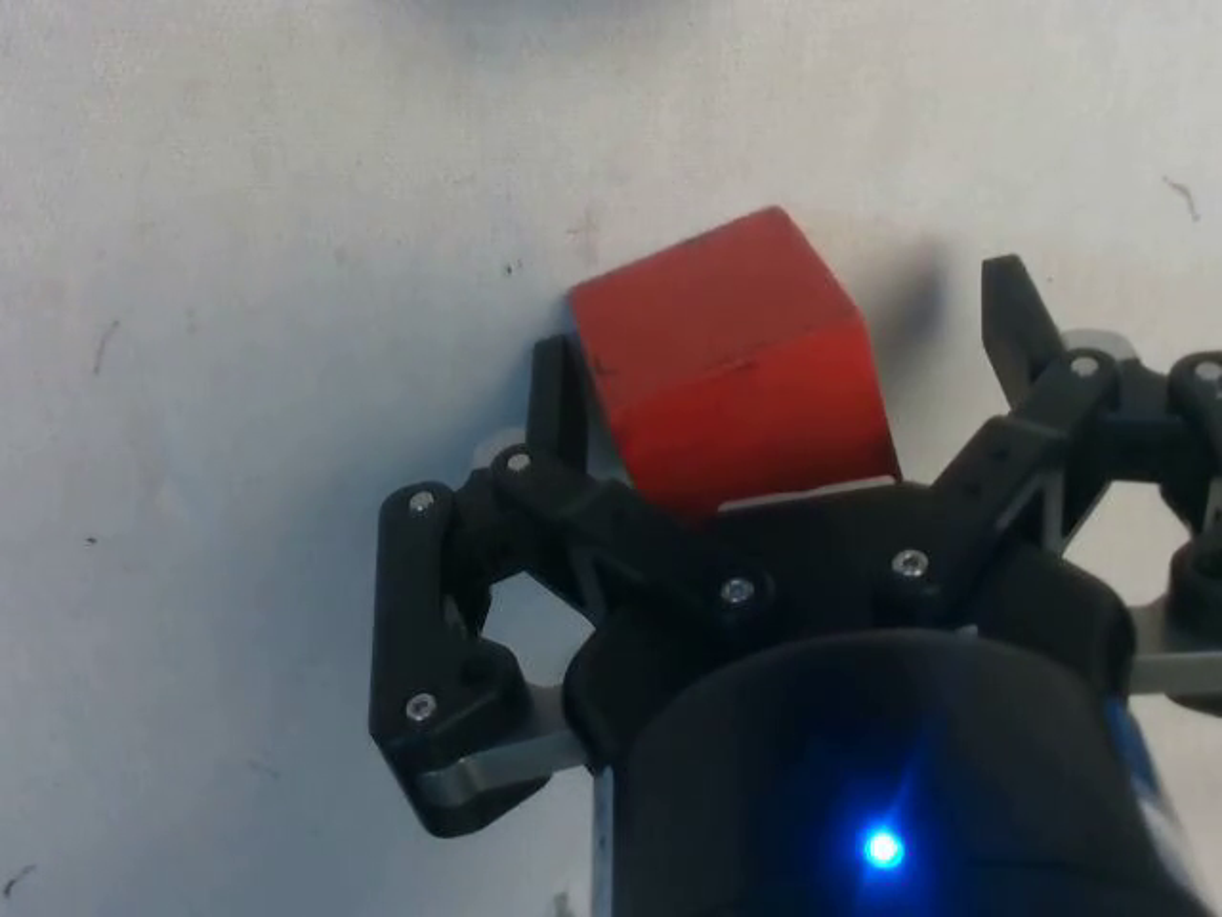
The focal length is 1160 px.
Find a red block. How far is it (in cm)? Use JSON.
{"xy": [736, 360], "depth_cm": 20.1}
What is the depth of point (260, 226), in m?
0.22
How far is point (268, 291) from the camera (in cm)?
23.1
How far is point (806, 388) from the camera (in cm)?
20.3
